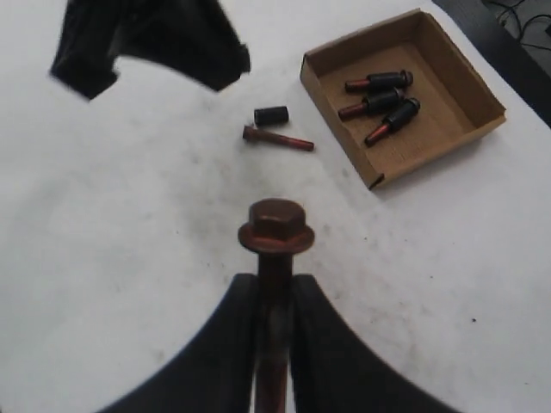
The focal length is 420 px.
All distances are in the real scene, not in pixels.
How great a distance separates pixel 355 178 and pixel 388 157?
44 mm

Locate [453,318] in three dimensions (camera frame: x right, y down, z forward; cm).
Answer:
(16.0, 11.9, 38.6)

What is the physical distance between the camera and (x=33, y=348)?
350 mm

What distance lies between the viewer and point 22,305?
0.361m

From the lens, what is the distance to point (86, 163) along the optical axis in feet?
1.345

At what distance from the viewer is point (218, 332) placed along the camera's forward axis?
8.4cm

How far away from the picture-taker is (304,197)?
0.418 m

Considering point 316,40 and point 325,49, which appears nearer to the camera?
point 325,49

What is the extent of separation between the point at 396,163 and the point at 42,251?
1.142 feet

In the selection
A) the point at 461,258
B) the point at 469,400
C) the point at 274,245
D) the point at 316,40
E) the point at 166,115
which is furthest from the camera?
the point at 316,40

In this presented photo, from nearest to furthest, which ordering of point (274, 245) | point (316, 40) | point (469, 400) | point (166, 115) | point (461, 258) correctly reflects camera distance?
point (274, 245), point (469, 400), point (461, 258), point (166, 115), point (316, 40)

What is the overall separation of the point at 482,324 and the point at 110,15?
38.4 centimetres

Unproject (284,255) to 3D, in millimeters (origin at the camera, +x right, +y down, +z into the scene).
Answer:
(2, 17, 105)

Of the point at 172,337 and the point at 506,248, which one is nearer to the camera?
the point at 172,337

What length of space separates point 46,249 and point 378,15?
17.31 inches

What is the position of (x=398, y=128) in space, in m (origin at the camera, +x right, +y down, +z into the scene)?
(0.128, -0.062, 0.445)

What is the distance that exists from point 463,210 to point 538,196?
8.5 cm

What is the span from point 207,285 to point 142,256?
6.5 cm

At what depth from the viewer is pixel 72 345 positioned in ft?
1.158

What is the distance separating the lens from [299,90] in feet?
1.516

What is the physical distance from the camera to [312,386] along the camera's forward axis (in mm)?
76

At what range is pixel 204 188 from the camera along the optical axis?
412 mm

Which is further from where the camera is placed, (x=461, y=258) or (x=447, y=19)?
(x=447, y=19)
